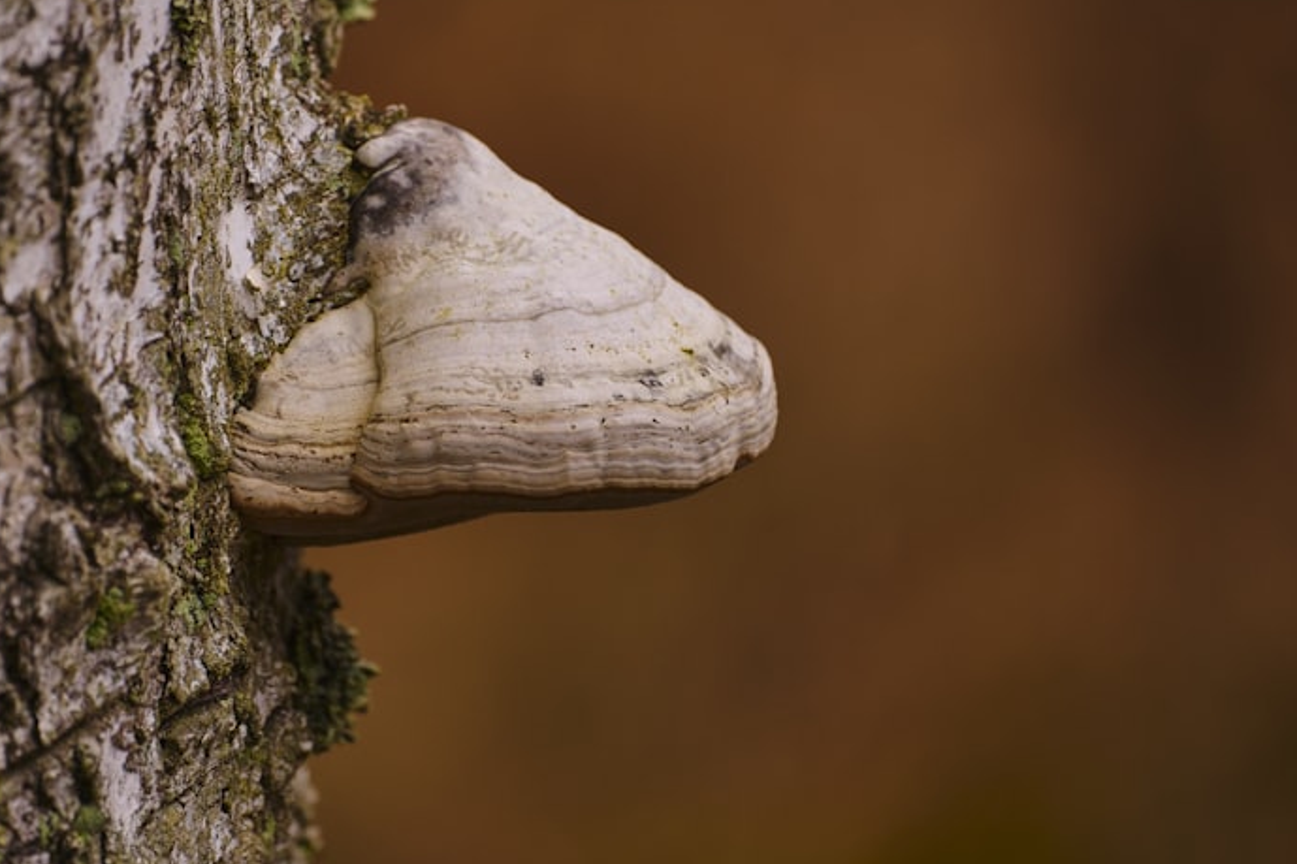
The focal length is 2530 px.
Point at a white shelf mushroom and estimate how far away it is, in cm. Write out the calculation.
Pixel: (492, 366)
Edges: (258, 384), (759, 343)
Span in pixels = √((759 - 258)² + (384 - 343)²) = 503 px
Physical span ≈ 11.0 cm
Depth = focal length × physical span / span in pixels = 2530 × 11.0 / 503 = 55.3 cm
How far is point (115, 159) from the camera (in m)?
0.521
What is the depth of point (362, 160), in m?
0.592
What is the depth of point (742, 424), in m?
0.570
